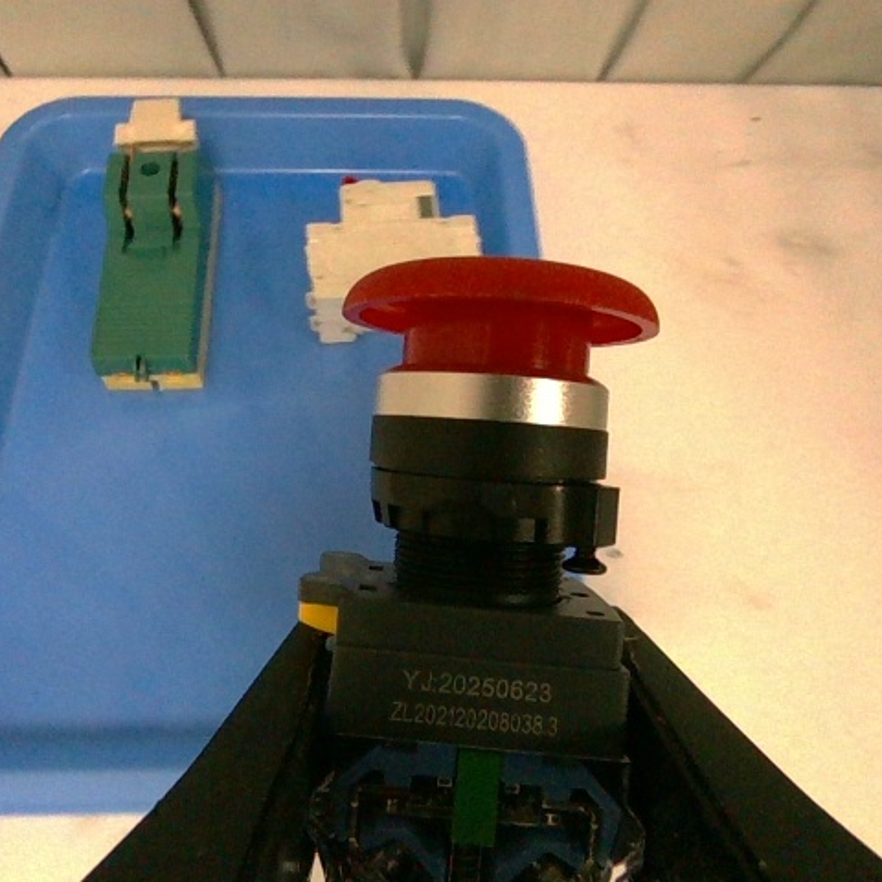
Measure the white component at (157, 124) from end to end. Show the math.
Real size ≈ 3.5 cm
Endpoints: (115, 126), (192, 123)
Apparent size = √((192 − 115)² + (126 − 123)²) = 77 px
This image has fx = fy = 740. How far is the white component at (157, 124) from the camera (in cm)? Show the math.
Depth = focal length × real size / apparent size = 740 × 3.5 / 77 = 33.6 cm
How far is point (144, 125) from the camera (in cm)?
33.4
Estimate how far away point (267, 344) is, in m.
0.340
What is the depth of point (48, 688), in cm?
27.3
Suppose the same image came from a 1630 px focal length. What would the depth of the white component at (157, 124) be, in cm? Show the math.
Depth = focal length × real size / apparent size = 1630 × 3.5 / 77 = 74.1 cm
